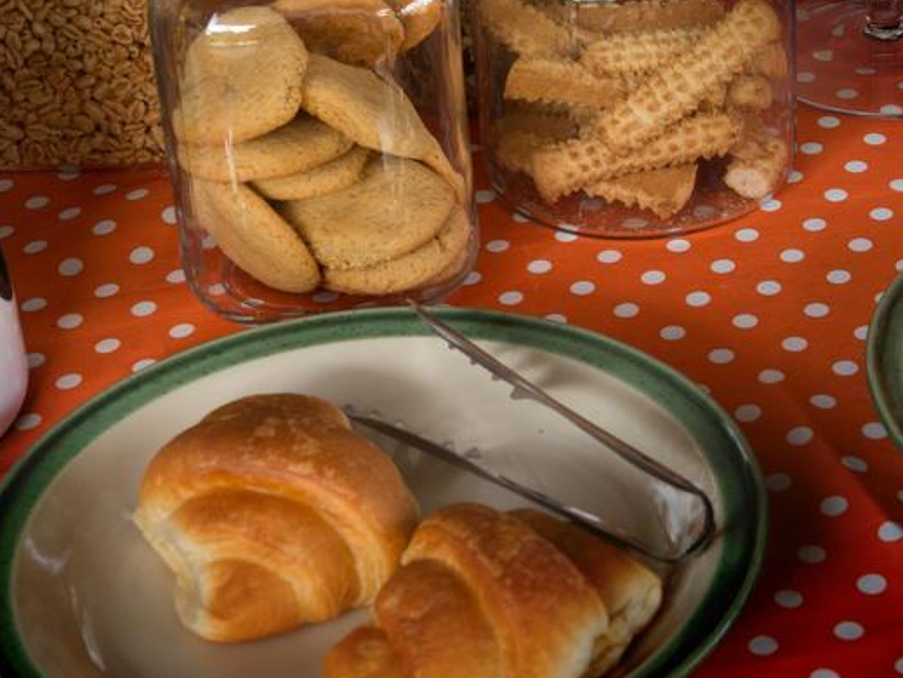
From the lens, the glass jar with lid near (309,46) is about 1.04 m away.
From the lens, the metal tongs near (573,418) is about 0.97 m away.
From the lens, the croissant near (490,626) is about 0.87 m away.
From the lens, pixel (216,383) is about 1.01 m away.
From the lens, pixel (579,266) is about 1.11 m away.
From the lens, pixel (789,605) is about 0.94 m away.
